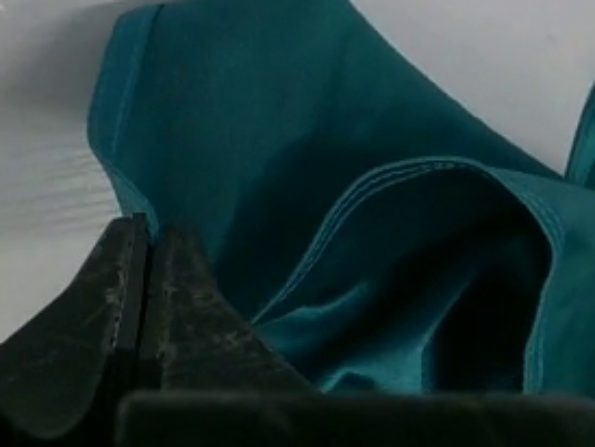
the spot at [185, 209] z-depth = 21.8 cm.
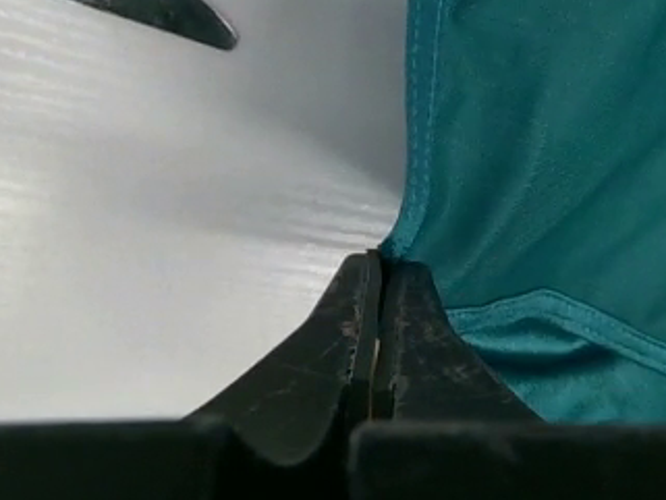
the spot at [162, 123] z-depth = 20.8 cm.
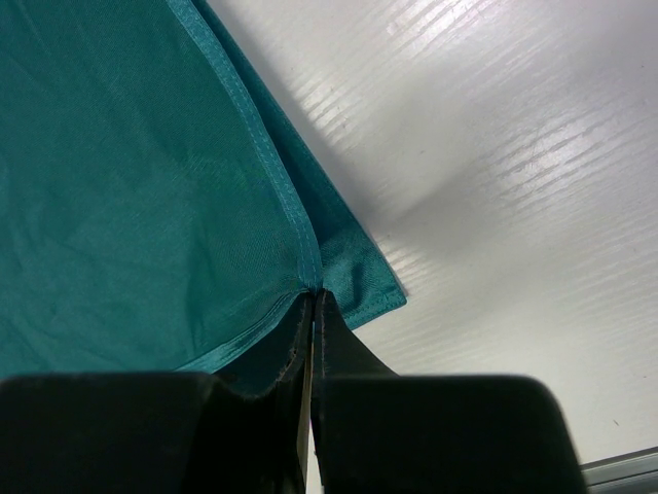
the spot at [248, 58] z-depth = 16.1 cm.
